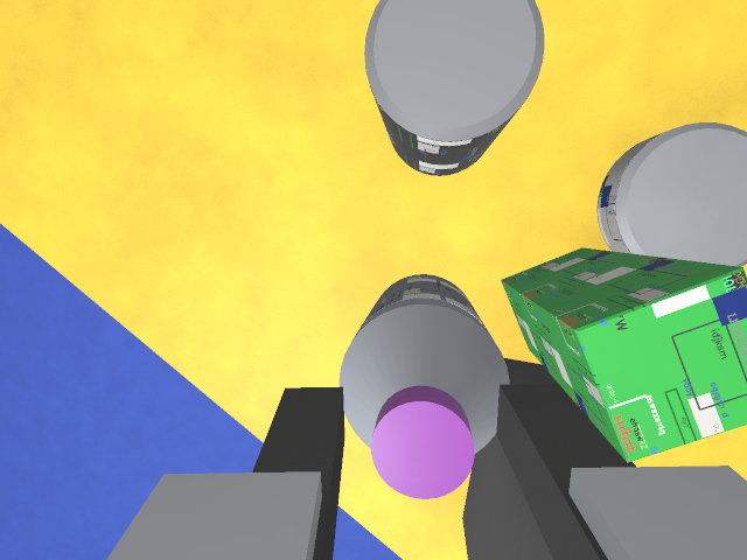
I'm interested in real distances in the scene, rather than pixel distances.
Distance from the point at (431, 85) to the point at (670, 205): 16 cm
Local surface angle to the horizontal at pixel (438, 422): 0 deg
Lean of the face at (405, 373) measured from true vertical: 32 deg
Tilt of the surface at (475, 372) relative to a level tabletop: 58 deg
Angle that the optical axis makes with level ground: 81 deg
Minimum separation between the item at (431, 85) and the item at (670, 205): 7 cm
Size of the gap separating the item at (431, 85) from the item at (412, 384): 6 cm
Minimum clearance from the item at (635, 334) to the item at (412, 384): 2 cm
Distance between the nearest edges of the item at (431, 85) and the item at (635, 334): 7 cm
